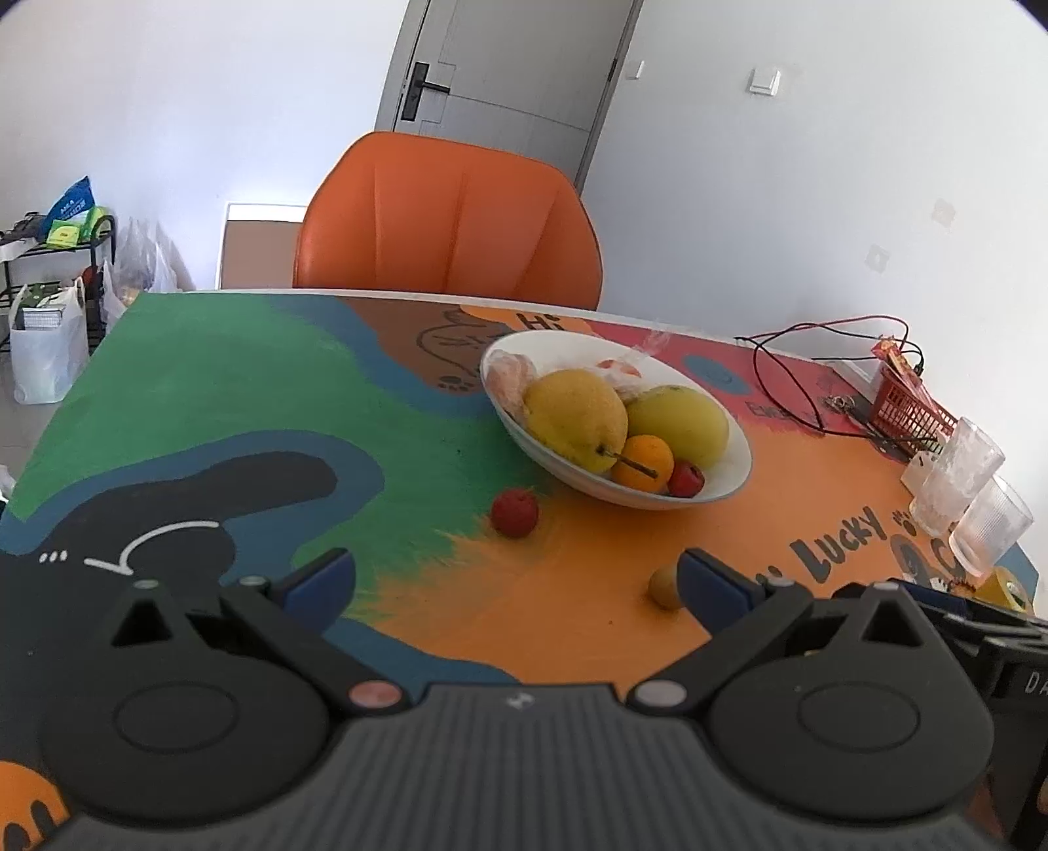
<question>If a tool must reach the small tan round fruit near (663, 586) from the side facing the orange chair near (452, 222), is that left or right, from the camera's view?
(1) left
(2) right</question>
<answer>1</answer>
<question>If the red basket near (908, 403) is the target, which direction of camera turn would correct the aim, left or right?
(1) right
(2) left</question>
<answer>1</answer>
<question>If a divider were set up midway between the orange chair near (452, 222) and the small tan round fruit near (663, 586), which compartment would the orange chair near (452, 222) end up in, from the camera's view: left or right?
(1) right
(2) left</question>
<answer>2</answer>
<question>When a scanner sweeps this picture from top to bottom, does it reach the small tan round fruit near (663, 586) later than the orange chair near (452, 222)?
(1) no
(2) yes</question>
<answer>2</answer>
